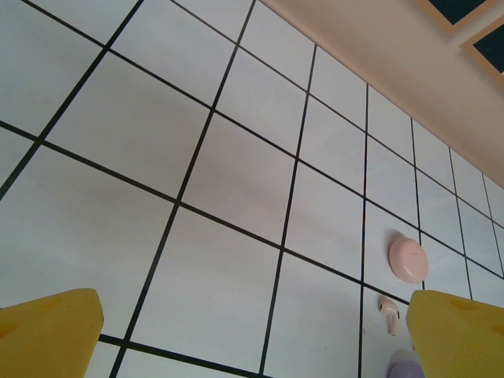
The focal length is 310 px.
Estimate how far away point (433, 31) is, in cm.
41.0
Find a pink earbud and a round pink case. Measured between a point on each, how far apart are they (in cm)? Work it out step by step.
Pink earbud: pixel (387, 313), depth ≈ 30.6 cm
Round pink case: pixel (408, 258), depth ≈ 33.3 cm
Difference across the image ≈ 5.9 cm
Depth difference = 33.3 − 30.6 = 2.7 cm
Total distance = √(difference across the image² + depth difference²) = √(5.9² + 2.7²) = 6.5 cm
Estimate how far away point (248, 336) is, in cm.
22.9
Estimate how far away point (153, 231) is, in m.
0.221
